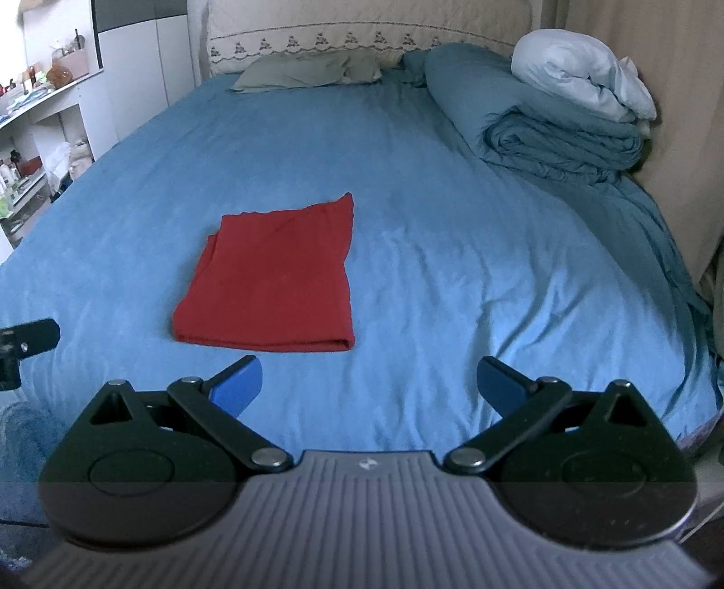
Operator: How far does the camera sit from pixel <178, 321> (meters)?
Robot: Roughly 0.434 meters from the viewpoint.
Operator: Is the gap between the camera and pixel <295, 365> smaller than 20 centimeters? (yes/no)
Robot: No
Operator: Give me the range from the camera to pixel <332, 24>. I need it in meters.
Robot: The camera is 1.347 meters from pixel <332, 24>.
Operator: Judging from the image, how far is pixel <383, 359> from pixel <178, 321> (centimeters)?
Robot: That's roughly 29.8 centimeters.
